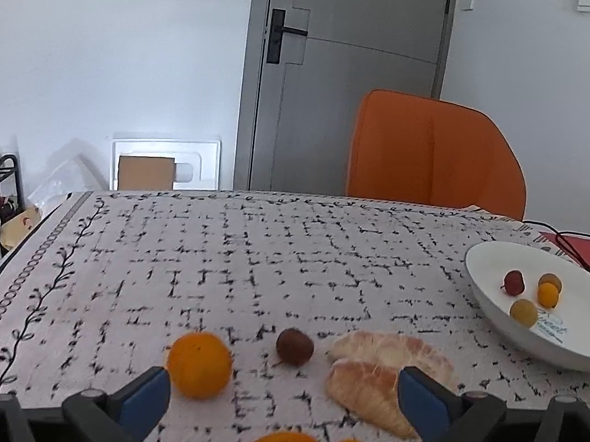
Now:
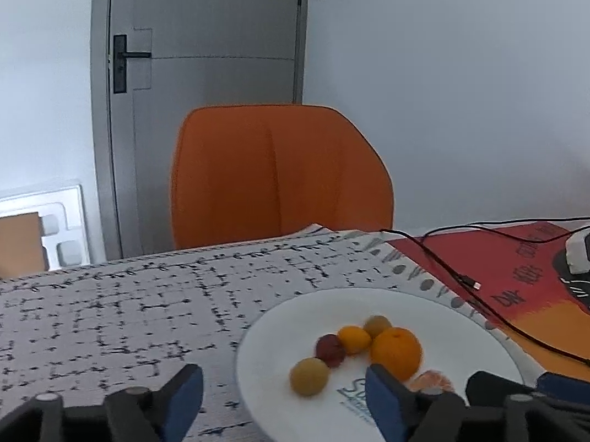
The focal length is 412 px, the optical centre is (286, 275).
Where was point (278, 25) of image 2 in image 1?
[425, 29]
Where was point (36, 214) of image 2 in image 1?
[171, 160]
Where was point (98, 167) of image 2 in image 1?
[241, 128]
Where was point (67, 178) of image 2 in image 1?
[208, 133]
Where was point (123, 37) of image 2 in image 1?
[282, 12]
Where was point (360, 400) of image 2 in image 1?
[536, 320]
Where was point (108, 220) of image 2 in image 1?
[242, 179]
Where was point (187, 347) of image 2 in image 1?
[408, 262]
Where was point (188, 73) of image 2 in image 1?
[338, 57]
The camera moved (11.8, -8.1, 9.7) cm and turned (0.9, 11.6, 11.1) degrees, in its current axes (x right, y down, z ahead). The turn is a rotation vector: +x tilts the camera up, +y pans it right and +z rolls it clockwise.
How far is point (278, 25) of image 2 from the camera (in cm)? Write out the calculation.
Match in image 1: (425, 29)
Lens distortion: too large to triangulate
Depth by eye ≈ 149.4 cm
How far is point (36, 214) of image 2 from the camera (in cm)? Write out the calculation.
Match in image 1: (171, 160)
Lens distortion: too large to triangulate
Depth by eye ≈ 137.5 cm
